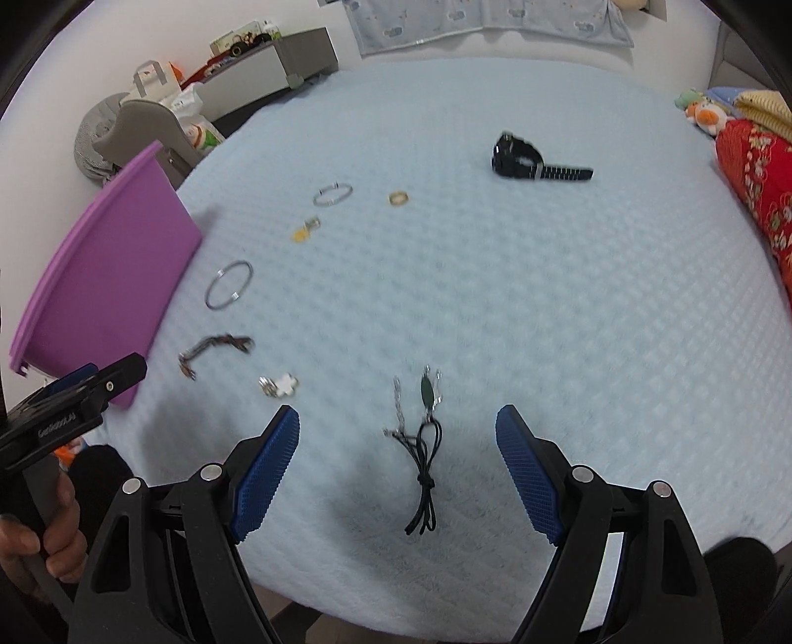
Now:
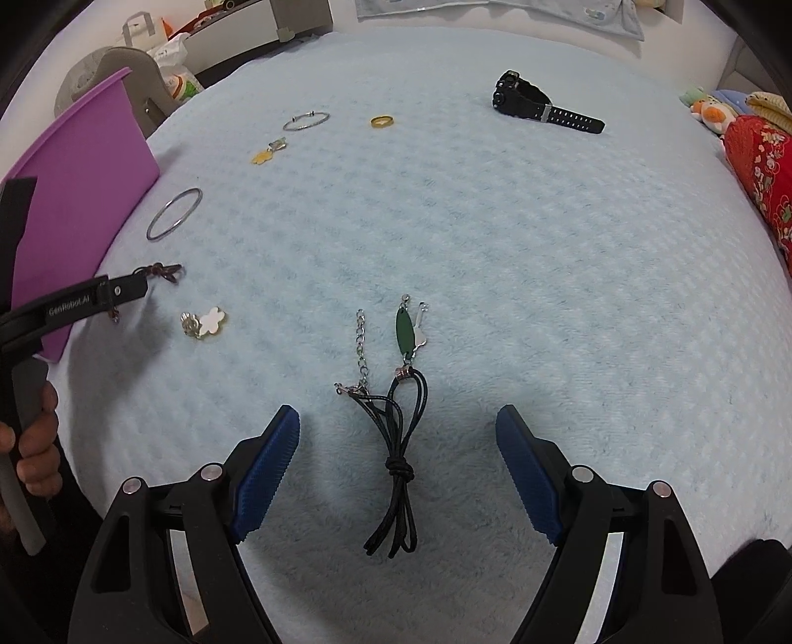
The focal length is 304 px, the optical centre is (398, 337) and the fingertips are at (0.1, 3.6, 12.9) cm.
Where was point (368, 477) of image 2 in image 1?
[407, 487]
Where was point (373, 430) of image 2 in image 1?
[408, 457]
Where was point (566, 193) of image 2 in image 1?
[552, 260]
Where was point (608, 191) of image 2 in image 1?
[590, 249]
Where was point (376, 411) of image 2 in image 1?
[410, 445]
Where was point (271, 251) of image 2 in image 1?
[324, 329]
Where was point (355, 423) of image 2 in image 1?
[397, 454]
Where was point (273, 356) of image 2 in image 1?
[337, 410]
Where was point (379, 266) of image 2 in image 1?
[408, 343]
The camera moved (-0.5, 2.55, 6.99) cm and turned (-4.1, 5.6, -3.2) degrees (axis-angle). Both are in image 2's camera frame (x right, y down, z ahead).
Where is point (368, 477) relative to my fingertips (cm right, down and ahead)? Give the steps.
In image 1: (407, 487)
Lens distortion: too large to triangulate
Depth by eye ≈ 11.5 cm
Right of the camera ≈ -1.2 cm
Down from the camera ≈ 5.7 cm
Offset = (right, down, depth) - fingertips = (-1.2, 5.7, 11.5) - (0.1, 3.6, 12.9) = (-1.3, 2.1, -1.4) cm
Between the fingers? maybe
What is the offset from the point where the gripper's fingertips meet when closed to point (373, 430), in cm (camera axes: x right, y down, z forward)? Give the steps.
In image 1: (408, 457)
Lens distortion: small
Corrected for the turn = (408, 457) rotated by (4.1, -5.6, 3.2) degrees = (372, 432)
Shift in y = 432 - 430 = 2 px, too small to triangulate
Depth by eye ≈ 12.3 cm
Right of the camera = (x - centre x) · depth / focal length = (373 - 398) · 12.3 / 304 = -1.0 cm
Down from the camera = (y - centre y) · depth / focal length = (430 - 337) · 12.3 / 304 = 3.8 cm
Offset = (right, down, depth) - fingertips = (-1.0, 3.8, 12.3) - (0.1, 3.6, 12.9) = (-1.1, 0.2, -0.6) cm
Between the fingers? yes
